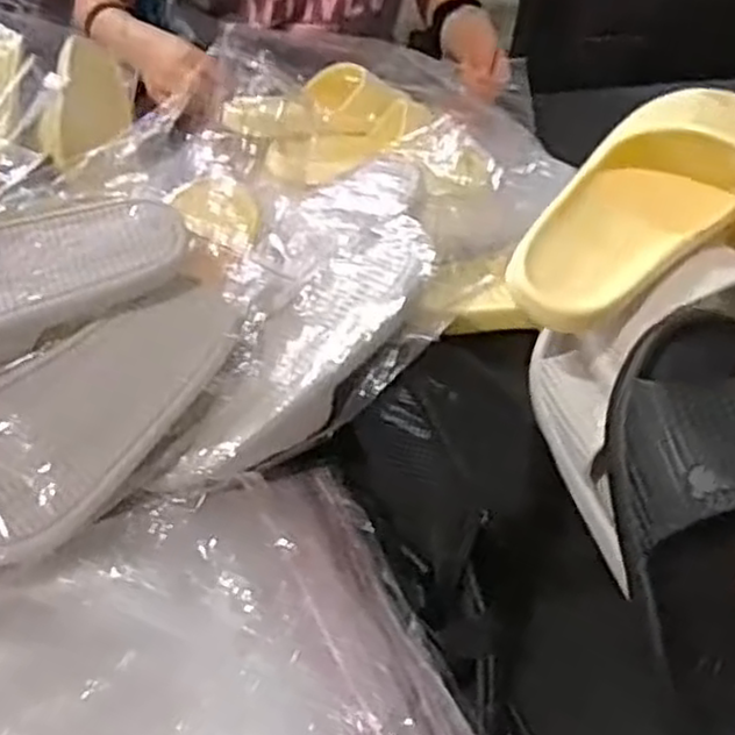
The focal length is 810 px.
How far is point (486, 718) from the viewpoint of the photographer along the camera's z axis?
0.479 metres

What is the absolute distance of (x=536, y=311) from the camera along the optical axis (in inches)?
22.41

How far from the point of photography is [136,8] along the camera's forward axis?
3.547 feet

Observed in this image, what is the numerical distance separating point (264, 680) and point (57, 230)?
33.3 cm

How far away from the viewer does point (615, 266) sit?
0.572 m

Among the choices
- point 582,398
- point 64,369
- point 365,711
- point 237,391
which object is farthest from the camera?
point 582,398

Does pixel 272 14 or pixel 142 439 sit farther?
pixel 272 14

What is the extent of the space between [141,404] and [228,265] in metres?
0.128

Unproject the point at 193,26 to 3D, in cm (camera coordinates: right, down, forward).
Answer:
(-23.9, -45.9, 112.4)

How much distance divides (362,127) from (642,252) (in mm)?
446

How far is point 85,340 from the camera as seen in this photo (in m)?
0.530

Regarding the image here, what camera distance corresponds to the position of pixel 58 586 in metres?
0.490

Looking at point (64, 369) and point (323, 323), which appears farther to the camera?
point (323, 323)

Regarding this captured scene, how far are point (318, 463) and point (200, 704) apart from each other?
0.200 meters

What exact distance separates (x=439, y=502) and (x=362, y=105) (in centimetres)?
52.2

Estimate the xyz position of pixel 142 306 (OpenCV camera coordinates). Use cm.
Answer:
(-15.7, -4.2, 55.4)

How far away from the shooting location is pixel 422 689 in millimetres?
484

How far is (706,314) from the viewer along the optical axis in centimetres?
55.5

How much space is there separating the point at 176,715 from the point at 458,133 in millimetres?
492

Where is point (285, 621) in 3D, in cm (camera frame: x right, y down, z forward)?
(-5.1, 16.0, 49.5)

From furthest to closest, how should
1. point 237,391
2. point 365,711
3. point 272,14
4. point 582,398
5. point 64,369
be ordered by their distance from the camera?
1. point 272,14
2. point 582,398
3. point 237,391
4. point 64,369
5. point 365,711

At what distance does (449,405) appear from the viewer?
59.8cm

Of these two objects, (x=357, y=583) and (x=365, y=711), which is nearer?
(x=365, y=711)
